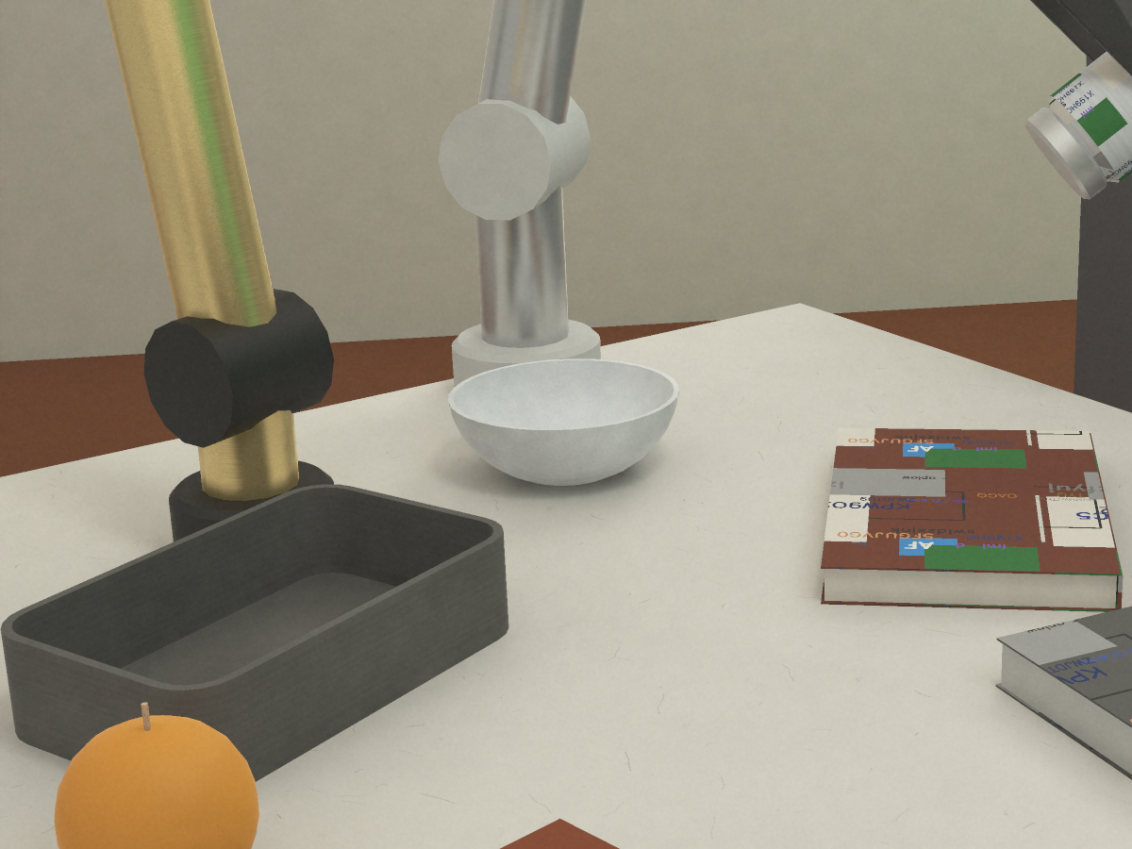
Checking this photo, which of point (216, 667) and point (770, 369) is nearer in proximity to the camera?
point (216, 667)

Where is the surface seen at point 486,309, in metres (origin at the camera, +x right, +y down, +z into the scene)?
(-0.050, -0.072, 1.285)

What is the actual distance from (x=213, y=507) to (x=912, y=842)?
426 mm

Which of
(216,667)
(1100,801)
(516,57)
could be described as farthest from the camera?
(516,57)

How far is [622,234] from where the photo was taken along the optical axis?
13.086 feet

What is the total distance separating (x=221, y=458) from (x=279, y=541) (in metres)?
0.061

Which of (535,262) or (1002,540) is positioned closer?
(1002,540)

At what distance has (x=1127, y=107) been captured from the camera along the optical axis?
3.645 ft

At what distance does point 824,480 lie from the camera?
1133 mm

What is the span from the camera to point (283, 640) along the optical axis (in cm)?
95.5

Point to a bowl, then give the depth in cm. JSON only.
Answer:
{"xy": [564, 407], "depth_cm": 121.3}

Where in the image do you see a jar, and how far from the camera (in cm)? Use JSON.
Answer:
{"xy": [1089, 127], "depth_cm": 111.5}

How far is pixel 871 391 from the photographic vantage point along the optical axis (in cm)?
127.9

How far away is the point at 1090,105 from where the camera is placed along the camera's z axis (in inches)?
43.96

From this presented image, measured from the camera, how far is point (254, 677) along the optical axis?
2.695ft

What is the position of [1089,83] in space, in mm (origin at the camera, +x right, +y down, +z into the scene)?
(287, -187, 1123)

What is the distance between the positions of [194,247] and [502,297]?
11.84 inches

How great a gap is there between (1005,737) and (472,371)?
20.65 inches

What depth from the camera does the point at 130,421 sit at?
11.832ft
